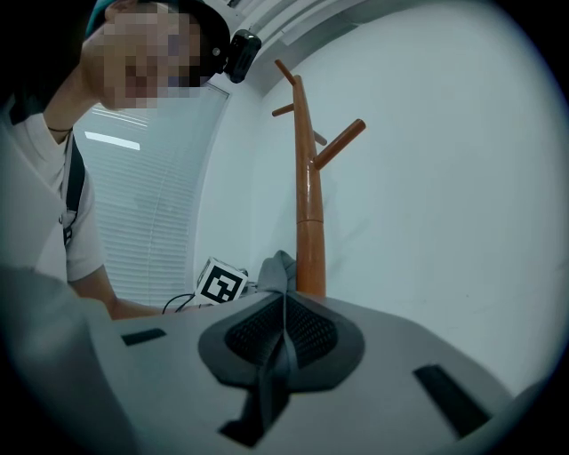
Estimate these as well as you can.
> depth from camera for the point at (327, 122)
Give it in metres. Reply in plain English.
The estimated depth of the point at (327, 122) from the camera is 0.475 metres.
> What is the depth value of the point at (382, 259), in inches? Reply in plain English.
The estimated depth of the point at (382, 259) from the camera is 10.9 inches.
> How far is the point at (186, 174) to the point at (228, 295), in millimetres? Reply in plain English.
The distance separating the point at (186, 174) and the point at (228, 295) is roughly 640 millimetres.
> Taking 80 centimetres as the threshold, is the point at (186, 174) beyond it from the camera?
no
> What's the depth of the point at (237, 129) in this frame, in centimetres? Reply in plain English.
Looking through the camera, the point at (237, 129) is about 78.5 centimetres away.
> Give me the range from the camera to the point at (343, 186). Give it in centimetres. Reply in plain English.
The distance from the camera to the point at (343, 186) is 38.8 centimetres.
